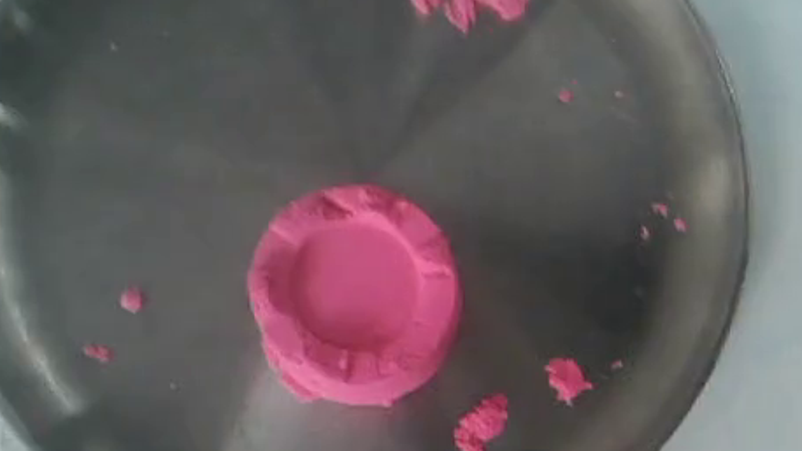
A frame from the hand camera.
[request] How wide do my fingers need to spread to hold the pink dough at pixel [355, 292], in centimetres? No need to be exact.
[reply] 6
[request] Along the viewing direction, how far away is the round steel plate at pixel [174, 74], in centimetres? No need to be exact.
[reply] 30
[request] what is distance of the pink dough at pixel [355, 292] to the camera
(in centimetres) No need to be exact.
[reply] 26
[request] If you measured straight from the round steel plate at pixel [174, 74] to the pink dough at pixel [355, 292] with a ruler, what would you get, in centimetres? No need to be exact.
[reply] 11
